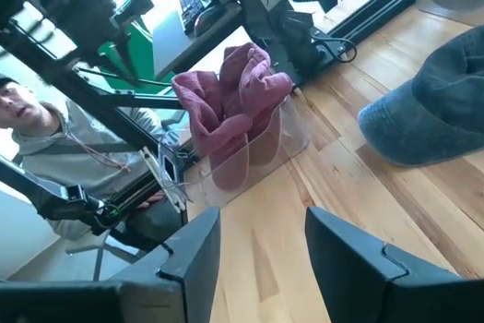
Operator: How much reach is still needed along the approach axis to get level with the hat at x=456, y=111?
Robot: 23.6 centimeters forward.
Operator: Identify whether the hat at x=456, y=111 is left or right of the gripper in the image.
Robot: Easy: right.
